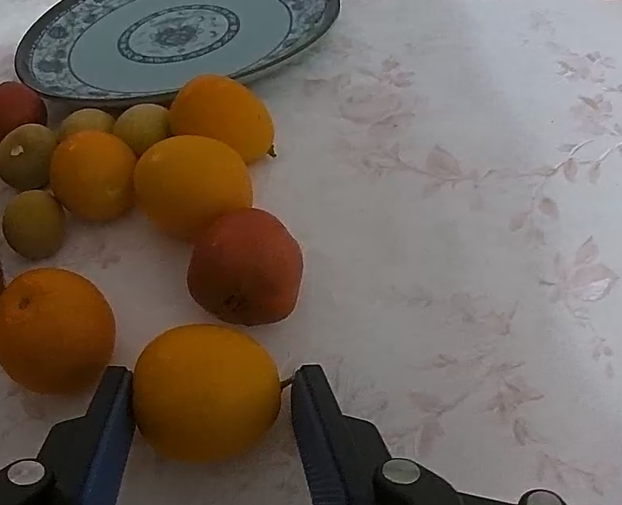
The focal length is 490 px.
Measured from the camera, the farther of the spot at pixel (411,187) and the spot at pixel (540,26) is the spot at pixel (540,26).
Relative to the camera, the spot at pixel (121,372) sits at a depth of 10 cm.
Relative to the camera, the spot at pixel (559,406) is deeper than the spot at pixel (6,498) by 7 cm.
The straight-line distance between the spot at pixel (6,498) and the spot at pixel (251,412) is 6 cm.
